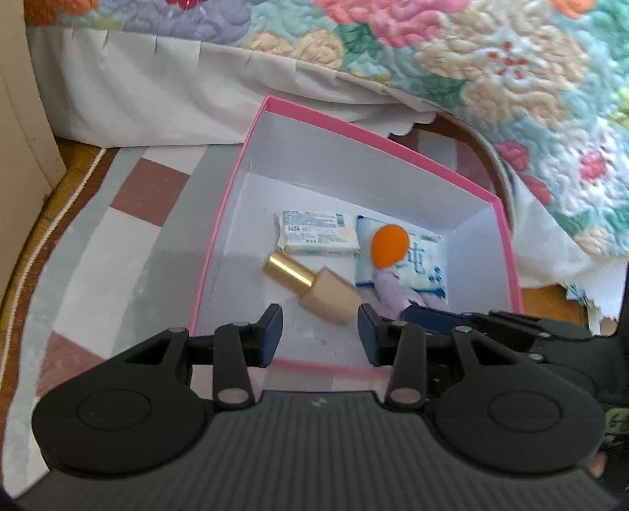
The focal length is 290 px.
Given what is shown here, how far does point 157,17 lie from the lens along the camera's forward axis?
16.9 centimetres

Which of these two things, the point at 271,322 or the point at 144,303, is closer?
the point at 271,322

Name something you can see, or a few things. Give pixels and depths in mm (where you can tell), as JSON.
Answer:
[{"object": "pink box", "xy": [220, 236]}, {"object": "flowered quilt", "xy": [472, 59], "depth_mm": 198}, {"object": "gold cap", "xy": [290, 273], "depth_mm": 248}, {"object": "checked rug", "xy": [118, 236], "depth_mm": 225}]

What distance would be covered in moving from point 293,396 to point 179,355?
0.038 m

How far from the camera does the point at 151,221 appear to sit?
243 mm

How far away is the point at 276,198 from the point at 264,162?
0.039 m

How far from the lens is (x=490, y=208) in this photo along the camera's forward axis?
0.975 ft

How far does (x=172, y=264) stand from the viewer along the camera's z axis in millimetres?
236

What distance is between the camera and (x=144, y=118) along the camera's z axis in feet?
0.791

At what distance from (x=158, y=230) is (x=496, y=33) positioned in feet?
1.139

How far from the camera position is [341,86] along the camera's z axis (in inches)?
11.34

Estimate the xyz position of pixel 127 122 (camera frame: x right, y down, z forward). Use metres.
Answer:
(-0.194, -0.123, 0.236)

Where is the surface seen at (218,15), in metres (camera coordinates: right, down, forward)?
(-0.089, -0.203, 0.193)

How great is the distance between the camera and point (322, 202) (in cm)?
32.4

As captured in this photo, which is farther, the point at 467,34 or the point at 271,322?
the point at 467,34

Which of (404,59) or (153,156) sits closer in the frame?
(404,59)

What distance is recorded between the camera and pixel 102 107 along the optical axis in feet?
0.695

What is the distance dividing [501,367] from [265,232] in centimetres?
24.5
